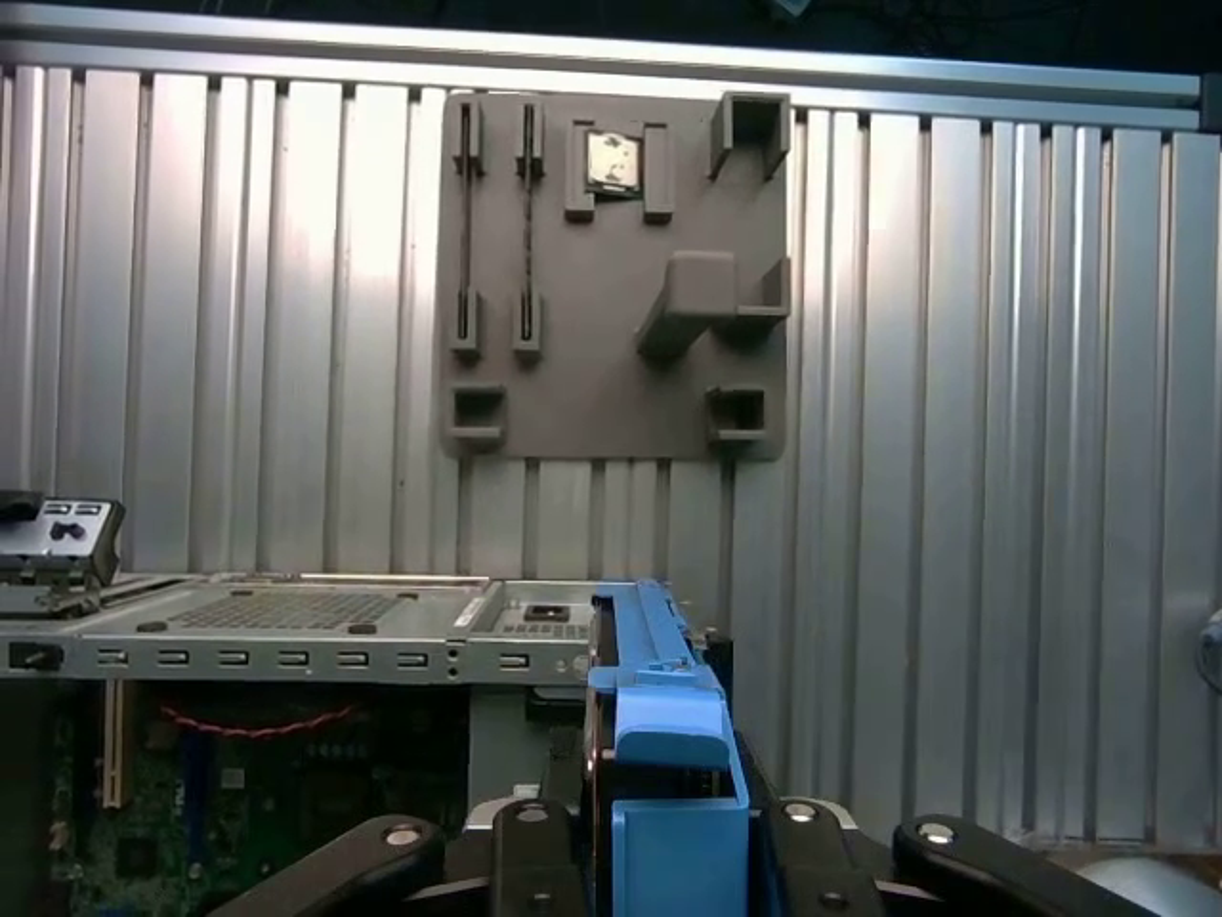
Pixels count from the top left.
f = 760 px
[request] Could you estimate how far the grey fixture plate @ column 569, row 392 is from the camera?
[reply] 45.3 cm, roughly.
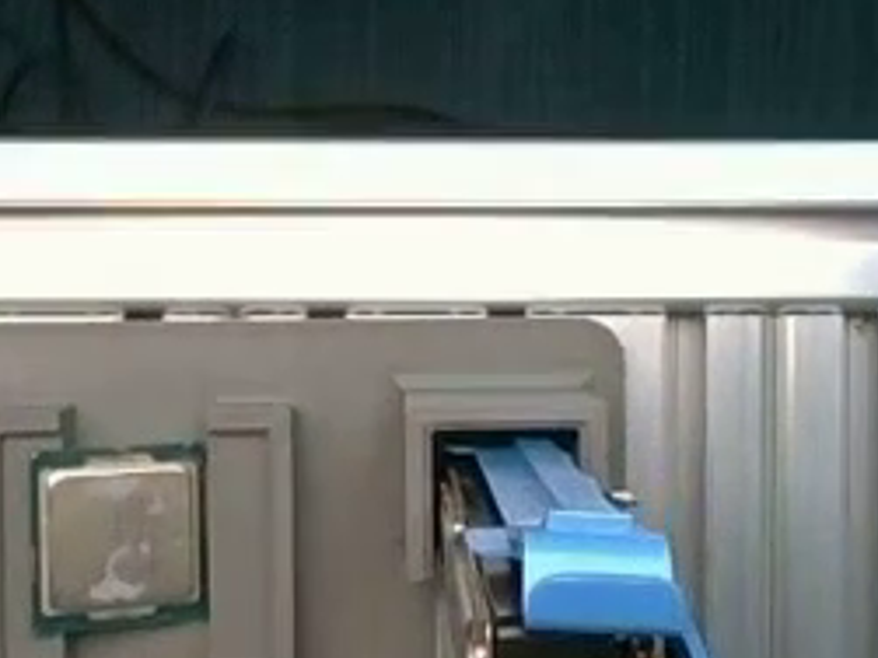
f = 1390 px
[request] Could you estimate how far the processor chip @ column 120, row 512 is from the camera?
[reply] 28.6 cm, roughly.
